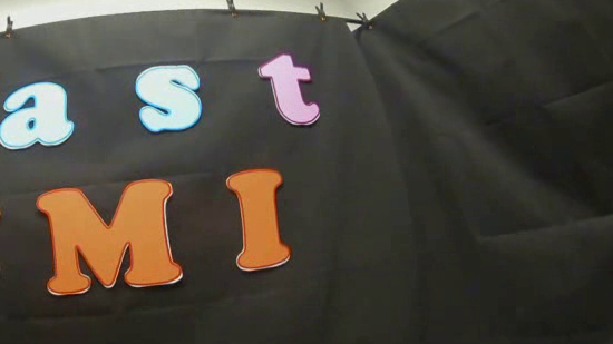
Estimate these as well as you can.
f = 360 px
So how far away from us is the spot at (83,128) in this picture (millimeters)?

roughly 932mm

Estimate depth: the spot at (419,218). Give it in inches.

roughly 51.5in

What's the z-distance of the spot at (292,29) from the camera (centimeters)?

roughly 143.2cm

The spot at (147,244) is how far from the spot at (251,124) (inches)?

roughly 21.4in

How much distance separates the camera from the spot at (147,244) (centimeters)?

roughly 89.4cm

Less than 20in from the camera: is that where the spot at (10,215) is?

nope

